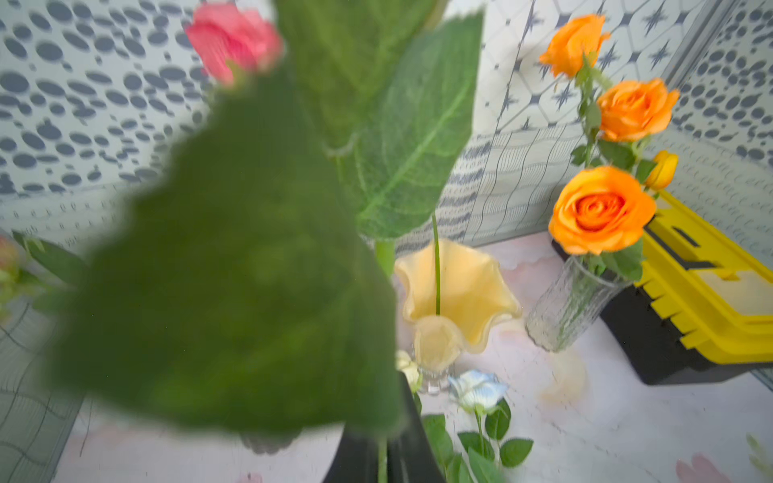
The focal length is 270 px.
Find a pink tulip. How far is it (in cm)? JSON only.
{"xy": [229, 34], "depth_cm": 21.0}
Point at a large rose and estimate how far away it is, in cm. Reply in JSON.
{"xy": [602, 212], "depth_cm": 22.8}
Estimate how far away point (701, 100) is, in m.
0.544
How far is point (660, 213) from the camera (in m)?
0.507
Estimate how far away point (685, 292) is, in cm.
39.9
